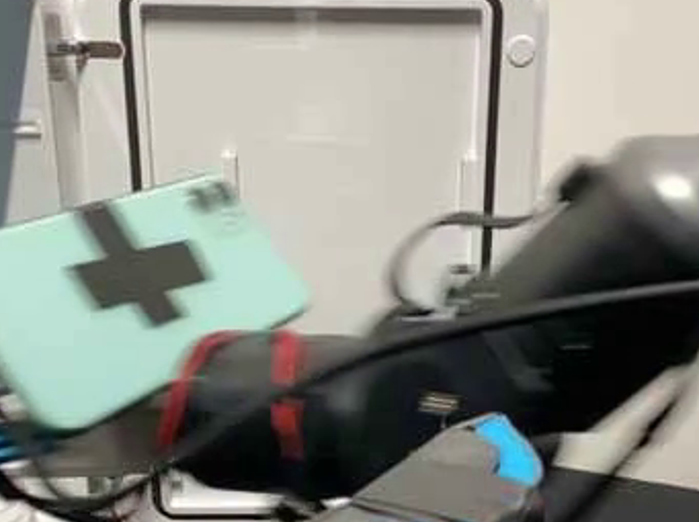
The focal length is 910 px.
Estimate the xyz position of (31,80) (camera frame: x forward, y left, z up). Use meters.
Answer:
(0.528, 0.176, 0.099)

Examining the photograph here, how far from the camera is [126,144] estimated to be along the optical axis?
0.54 m

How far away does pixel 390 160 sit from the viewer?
0.54 m

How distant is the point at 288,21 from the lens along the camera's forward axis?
1.716 feet

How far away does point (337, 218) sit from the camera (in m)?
0.55

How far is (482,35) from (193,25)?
0.523 feet

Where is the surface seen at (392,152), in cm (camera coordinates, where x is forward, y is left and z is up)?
(53.8, -2.5, 6.2)

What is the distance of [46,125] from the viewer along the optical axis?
0.53 m

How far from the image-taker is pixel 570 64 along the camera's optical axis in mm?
686

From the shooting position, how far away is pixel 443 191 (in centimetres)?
54.2

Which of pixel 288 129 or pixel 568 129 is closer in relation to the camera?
pixel 288 129

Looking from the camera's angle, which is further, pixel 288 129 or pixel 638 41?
pixel 638 41

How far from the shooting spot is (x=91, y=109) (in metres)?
0.53

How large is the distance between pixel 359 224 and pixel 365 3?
4.79 inches

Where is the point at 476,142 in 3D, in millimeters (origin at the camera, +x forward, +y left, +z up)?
(533, -73, 67)

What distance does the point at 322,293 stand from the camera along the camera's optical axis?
55.6cm

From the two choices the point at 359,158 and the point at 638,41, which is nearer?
the point at 359,158

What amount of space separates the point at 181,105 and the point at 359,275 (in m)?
0.14

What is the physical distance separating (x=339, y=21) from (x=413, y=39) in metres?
0.04

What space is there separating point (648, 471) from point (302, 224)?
363 mm
